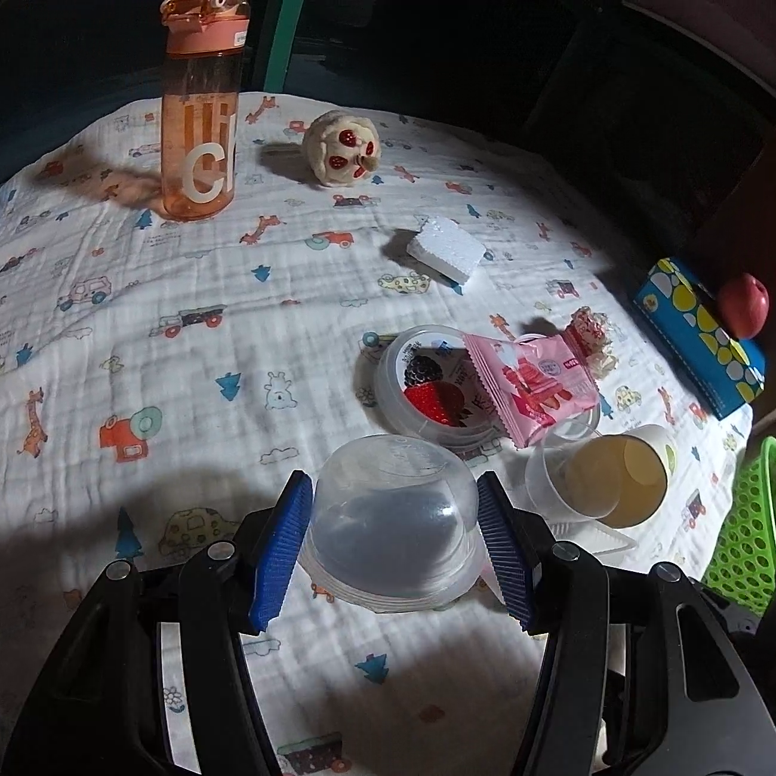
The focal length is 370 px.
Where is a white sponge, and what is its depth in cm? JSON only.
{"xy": [443, 246], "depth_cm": 30.5}
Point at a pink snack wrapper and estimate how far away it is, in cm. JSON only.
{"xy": [535, 384], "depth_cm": 23.9}
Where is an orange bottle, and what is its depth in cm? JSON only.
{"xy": [197, 160], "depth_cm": 22.9}
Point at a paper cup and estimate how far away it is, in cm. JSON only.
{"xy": [645, 451], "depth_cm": 18.3}
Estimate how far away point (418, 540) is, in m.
0.10
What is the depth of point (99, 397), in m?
0.17
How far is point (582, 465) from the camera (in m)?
0.22
